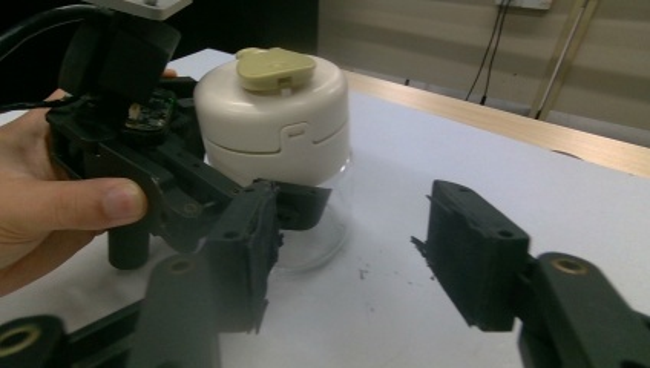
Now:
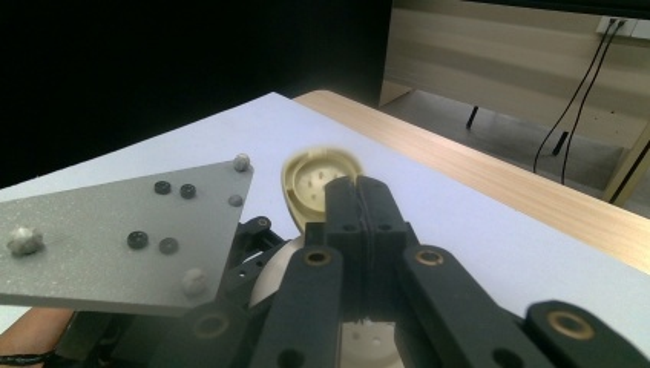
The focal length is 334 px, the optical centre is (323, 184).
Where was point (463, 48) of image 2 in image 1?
[388, 24]
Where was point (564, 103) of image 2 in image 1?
[476, 69]
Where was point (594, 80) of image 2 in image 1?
[496, 47]
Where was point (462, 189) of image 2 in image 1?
[375, 101]
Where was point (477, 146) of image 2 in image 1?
hidden
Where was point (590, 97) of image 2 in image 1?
[496, 62]
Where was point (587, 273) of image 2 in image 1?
[465, 140]
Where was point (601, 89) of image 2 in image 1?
[503, 55]
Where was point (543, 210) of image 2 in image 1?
[441, 115]
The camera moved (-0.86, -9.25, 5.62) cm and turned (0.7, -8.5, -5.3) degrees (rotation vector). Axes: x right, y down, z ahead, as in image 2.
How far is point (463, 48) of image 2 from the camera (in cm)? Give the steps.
In image 1: (388, 24)
Lens distortion: small
With the camera's turn undone = (388, 24) rotated by (-0.7, 8.5, 5.3) degrees = (456, 31)
Disparity in y = 31 - 48 = -17 px
Pixels from centre = 31 - 184 = -153 px
Depth = (focal length * move down - pixels from centre * move ahead) / disparity = (334 * (-9.25) - (-153) * 5.62) / (-17) = (-3089.5 - (-859.86)) / (-17) = -2229.64 / (-17) = 131.2 cm
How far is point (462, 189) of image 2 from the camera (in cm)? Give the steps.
In image 1: (375, 101)
Lens distortion: small
With the camera's turn undone = (375, 101) rotated by (-0.7, 8.5, 5.3) degrees = (435, 110)
Disparity in y = 110 - 189 = -79 px
Pixels from centre = 110 - 184 = -74 px
Depth = (focal length * move down - pixels from centre * move ahead) / disparity = (334 * (-9.25) - (-74) * 5.62) / (-79) = (-3089.5 - (-415.88)) / (-79) = -2673.62 / (-79) = 33.8 cm
